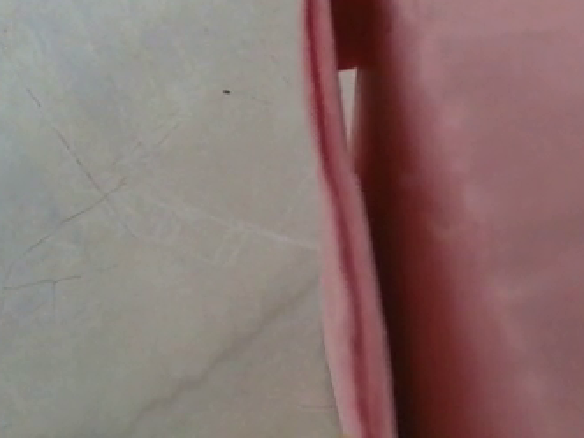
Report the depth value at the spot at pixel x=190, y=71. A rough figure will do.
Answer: approximately 14 cm
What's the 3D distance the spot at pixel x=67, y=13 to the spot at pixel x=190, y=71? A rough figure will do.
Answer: approximately 3 cm
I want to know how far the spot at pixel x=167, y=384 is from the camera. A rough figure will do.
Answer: approximately 13 cm
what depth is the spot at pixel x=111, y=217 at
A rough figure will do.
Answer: approximately 14 cm
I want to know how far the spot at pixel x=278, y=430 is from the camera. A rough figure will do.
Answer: approximately 13 cm
